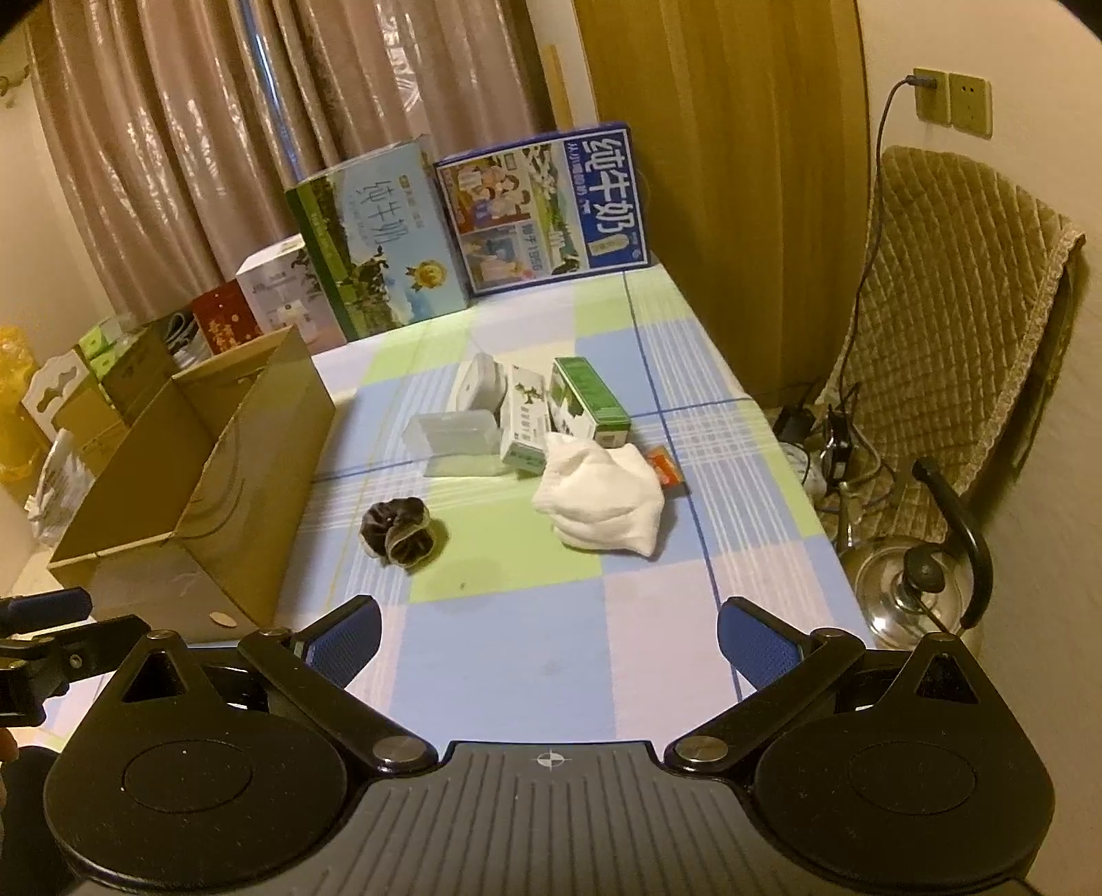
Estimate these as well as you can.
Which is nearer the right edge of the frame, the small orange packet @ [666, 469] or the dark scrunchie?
The small orange packet
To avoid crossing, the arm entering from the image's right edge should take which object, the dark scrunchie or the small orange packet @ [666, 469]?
The small orange packet
